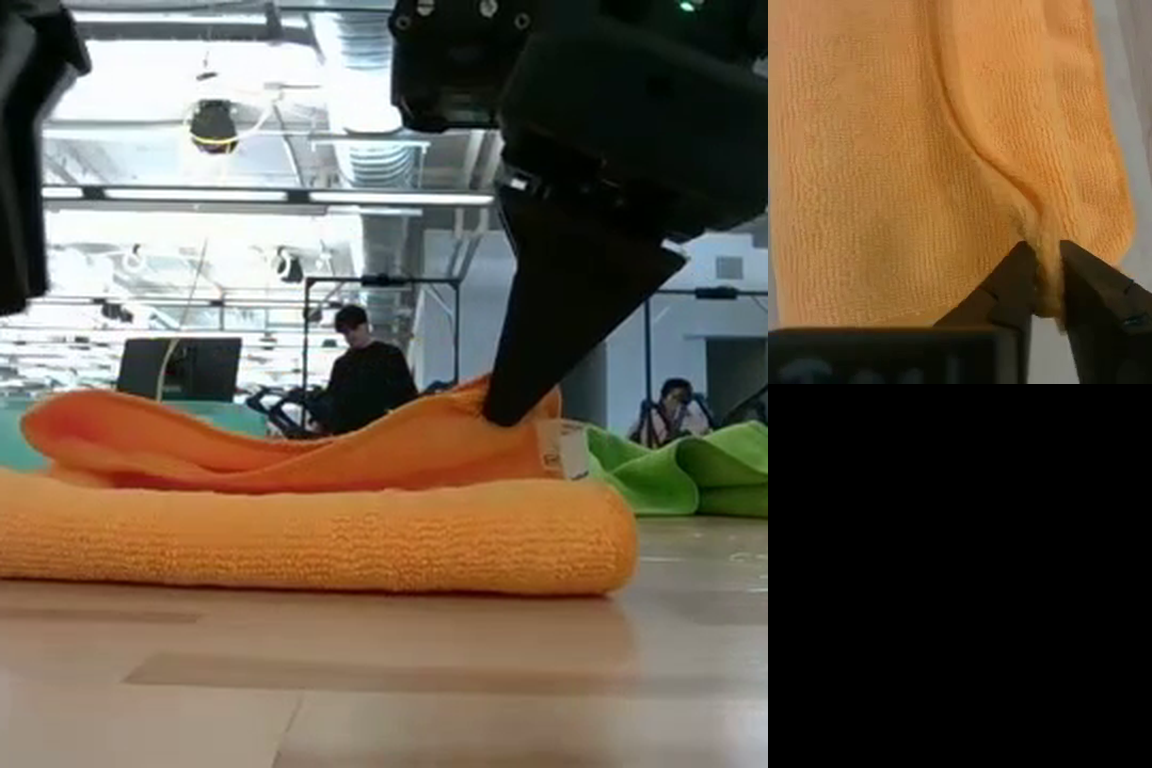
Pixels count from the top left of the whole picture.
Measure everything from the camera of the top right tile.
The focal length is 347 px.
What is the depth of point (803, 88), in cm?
13.1
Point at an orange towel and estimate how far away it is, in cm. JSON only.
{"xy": [935, 160], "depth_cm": 13.4}
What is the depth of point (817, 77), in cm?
13.2
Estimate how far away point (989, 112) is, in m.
0.130
